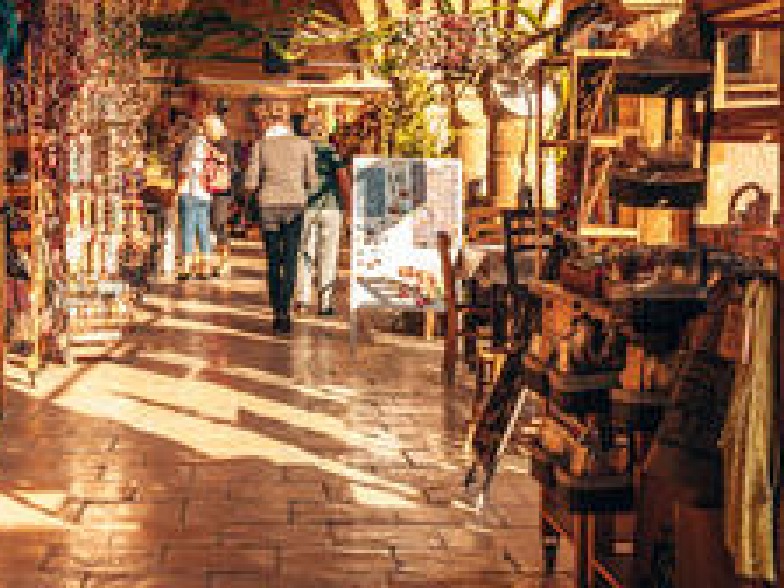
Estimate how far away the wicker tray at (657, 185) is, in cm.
358.6
